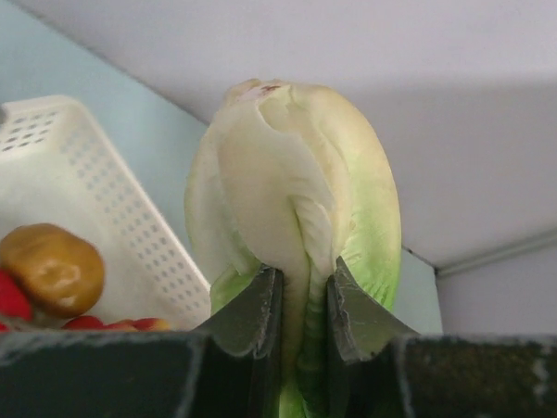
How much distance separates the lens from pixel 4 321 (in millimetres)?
296

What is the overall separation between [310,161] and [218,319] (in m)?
0.054

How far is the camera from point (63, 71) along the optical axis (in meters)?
0.492

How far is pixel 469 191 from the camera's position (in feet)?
2.400

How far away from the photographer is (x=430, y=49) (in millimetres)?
493

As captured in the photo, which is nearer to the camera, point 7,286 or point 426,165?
point 7,286

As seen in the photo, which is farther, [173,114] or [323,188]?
[173,114]

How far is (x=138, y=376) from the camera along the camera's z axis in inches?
1.30

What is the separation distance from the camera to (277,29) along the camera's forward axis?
1.603ft

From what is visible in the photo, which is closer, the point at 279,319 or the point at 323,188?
the point at 279,319

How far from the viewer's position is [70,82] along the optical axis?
19.45 inches

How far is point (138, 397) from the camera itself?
32 millimetres

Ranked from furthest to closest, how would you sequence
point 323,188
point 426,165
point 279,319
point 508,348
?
point 426,165, point 323,188, point 279,319, point 508,348

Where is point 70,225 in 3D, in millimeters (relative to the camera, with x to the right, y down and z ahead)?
(-211, 17, 425)

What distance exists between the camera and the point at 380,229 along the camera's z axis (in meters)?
0.149

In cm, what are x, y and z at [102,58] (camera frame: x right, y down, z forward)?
(-22.6, -19.5, 53.8)

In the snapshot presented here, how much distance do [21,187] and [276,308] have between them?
1.317 ft

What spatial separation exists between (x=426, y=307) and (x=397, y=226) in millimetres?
802

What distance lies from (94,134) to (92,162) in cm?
3.2

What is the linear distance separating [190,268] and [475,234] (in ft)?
2.291

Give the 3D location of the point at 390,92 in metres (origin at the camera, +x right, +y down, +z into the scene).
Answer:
(0.159, -0.165, 0.553)

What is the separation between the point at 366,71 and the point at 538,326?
665 millimetres

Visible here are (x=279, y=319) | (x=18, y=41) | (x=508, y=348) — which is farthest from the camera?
(x=18, y=41)
